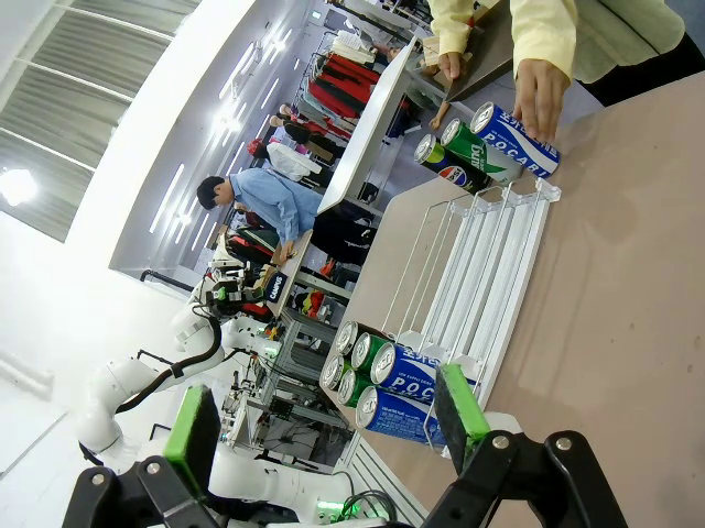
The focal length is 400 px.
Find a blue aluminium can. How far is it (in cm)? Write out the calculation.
Position in the image: (402, 371)
Edges: (398, 392), (412, 351)
Apparent size = sqrt((412 - 398)^2 + (392 - 351)^2) = 43 px
True size: about 5.2 cm
Distance = focal length * true size / apparent size = 400 * 5.2 / 43 = 48.4 cm
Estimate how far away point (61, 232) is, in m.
3.405
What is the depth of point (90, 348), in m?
3.598
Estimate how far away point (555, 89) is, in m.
0.426
